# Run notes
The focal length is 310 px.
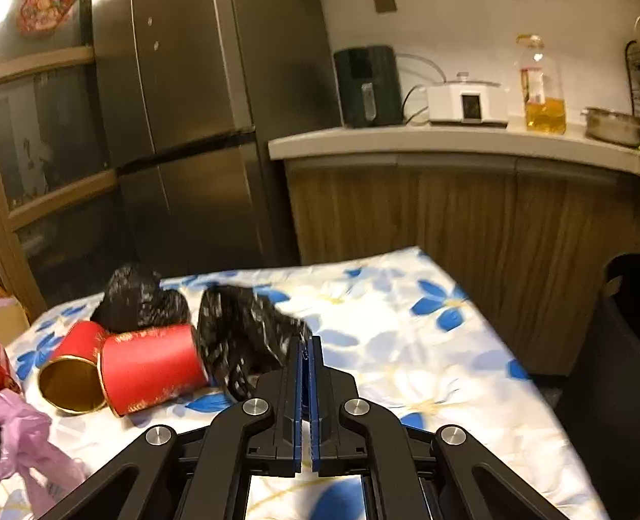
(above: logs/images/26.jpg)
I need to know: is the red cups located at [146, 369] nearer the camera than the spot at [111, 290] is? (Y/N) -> Y
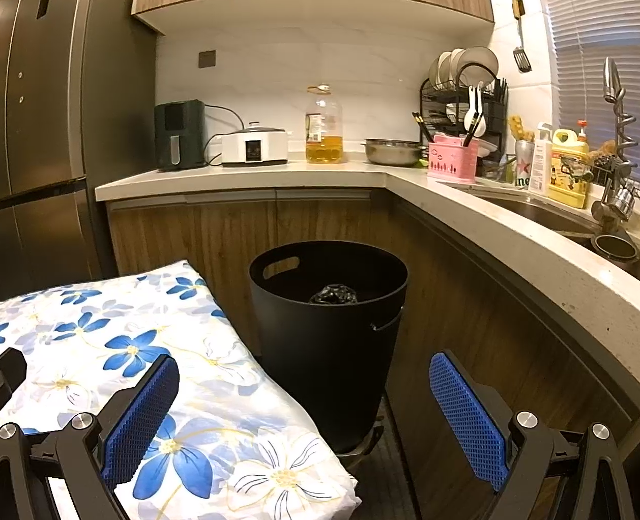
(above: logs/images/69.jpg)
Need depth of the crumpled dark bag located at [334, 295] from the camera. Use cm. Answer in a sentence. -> The crumpled dark bag located at [334, 295] sits 45.3 centimetres from the camera.
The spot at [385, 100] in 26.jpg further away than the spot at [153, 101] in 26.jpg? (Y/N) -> Y
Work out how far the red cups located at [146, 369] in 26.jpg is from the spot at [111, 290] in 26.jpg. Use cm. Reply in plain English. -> Straight-line distance, the red cups located at [146, 369] in 26.jpg to the spot at [111, 290] in 26.jpg: 13.2 centimetres.
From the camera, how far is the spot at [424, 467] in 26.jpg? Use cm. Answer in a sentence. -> The distance between the lens and the spot at [424, 467] in 26.jpg is 6.6 centimetres.
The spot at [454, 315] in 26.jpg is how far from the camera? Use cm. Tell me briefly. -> The depth at the spot at [454, 315] in 26.jpg is 31.2 centimetres.
